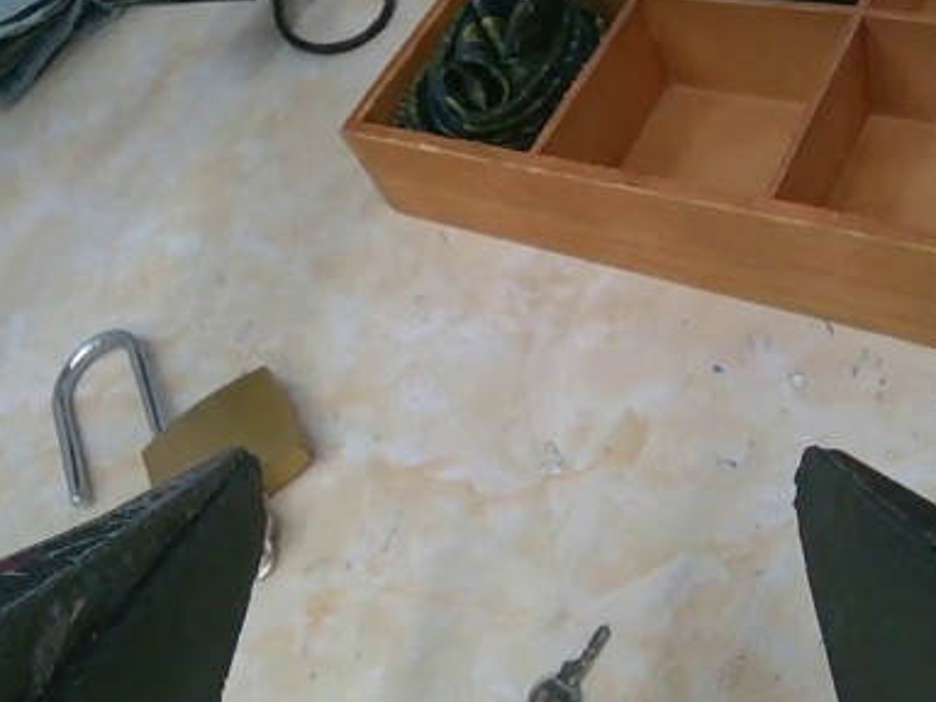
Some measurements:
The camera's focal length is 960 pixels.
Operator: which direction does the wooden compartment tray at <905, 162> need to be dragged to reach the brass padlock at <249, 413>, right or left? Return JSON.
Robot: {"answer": "left"}
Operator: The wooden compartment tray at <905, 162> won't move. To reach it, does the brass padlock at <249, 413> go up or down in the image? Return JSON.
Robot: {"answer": "up"}
